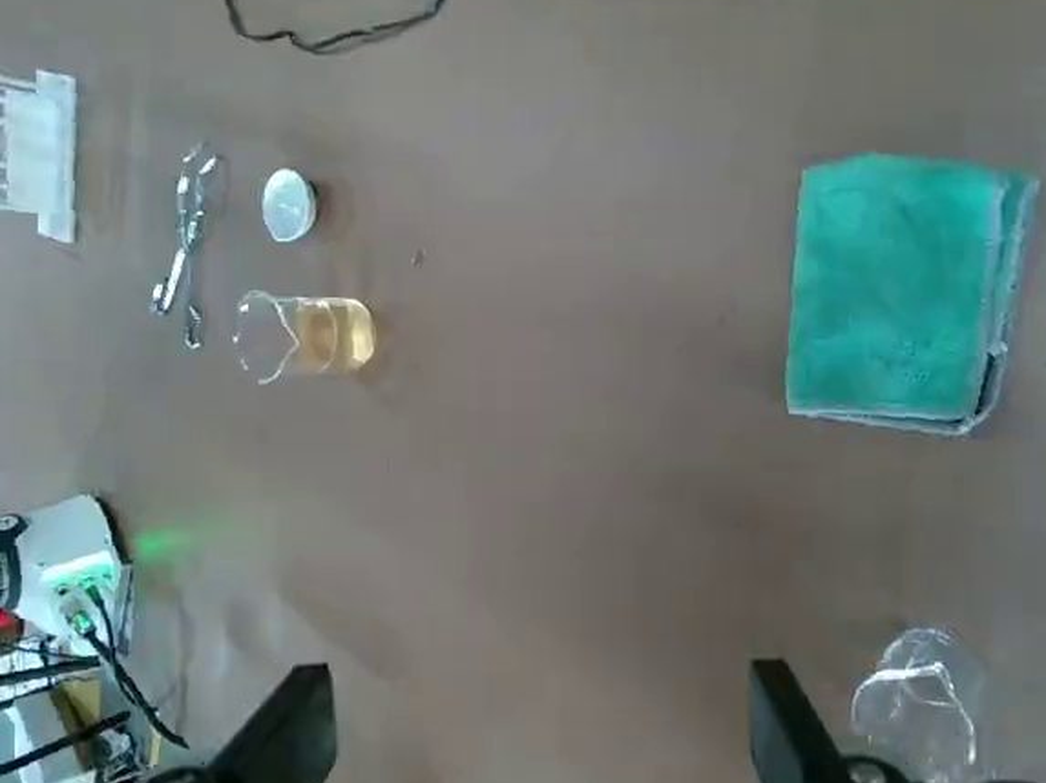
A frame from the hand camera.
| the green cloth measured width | 116mm |
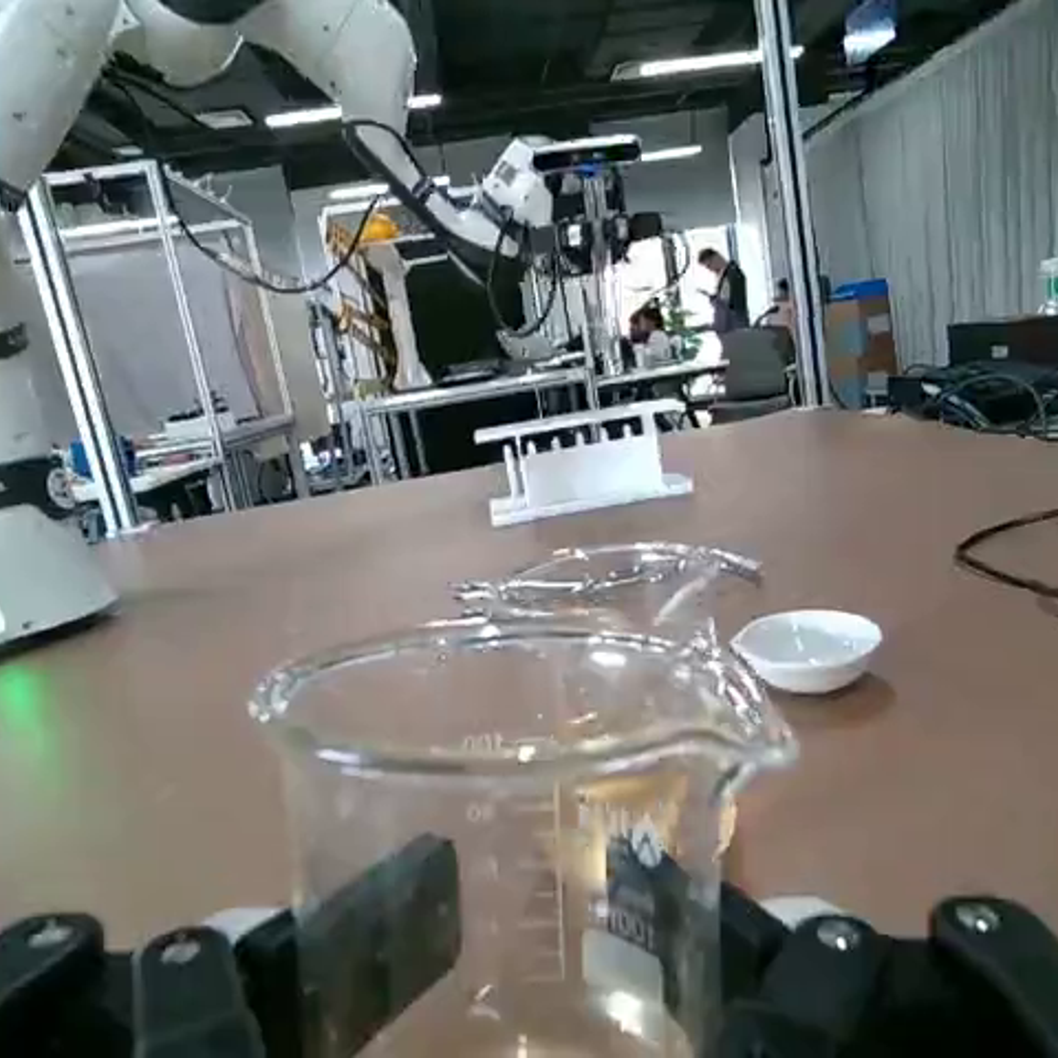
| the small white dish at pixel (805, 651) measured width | 61mm |
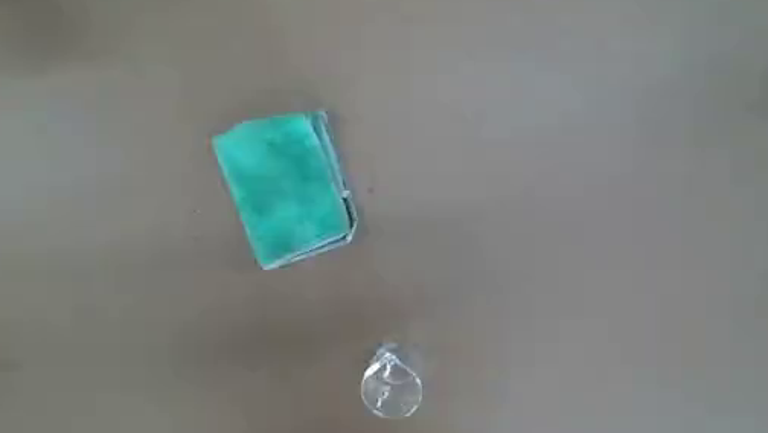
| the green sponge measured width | 114mm |
